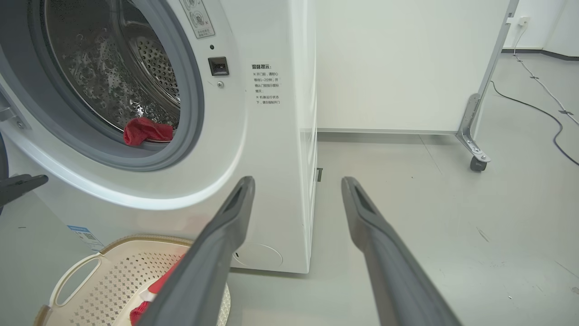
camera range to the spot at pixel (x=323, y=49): 0.738 m.
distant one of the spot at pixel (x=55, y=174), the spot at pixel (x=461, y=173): The spot at pixel (x=461, y=173).
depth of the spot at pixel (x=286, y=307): 0.470 m.
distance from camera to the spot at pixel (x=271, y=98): 0.262 m.
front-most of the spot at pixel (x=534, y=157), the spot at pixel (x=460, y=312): The spot at pixel (x=460, y=312).
